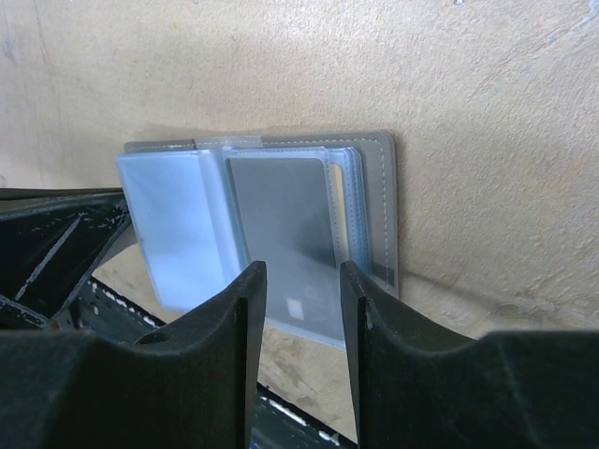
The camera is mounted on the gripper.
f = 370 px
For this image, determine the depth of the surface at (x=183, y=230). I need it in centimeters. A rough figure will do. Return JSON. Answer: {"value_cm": 20}
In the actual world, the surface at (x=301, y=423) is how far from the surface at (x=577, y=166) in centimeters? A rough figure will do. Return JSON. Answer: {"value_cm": 21}
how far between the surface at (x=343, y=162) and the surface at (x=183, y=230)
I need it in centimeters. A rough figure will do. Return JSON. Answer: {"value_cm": 10}
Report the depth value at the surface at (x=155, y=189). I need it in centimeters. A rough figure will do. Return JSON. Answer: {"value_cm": 19}
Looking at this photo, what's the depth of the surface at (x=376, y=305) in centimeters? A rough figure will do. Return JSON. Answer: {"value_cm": 10}
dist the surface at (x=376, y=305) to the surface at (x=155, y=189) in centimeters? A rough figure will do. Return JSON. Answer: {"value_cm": 14}
